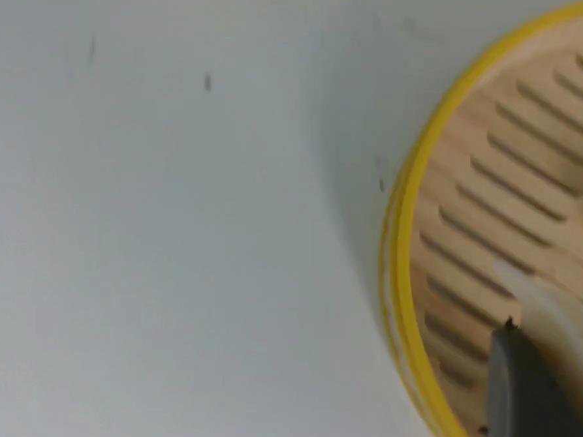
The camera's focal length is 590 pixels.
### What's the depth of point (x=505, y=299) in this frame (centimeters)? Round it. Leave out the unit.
26

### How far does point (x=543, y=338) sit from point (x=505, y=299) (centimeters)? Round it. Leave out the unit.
16

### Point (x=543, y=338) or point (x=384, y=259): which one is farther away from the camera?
point (x=384, y=259)

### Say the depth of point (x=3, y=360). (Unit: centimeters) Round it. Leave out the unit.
30

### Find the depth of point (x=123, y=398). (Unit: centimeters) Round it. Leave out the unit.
29

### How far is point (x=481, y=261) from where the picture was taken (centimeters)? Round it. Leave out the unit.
26

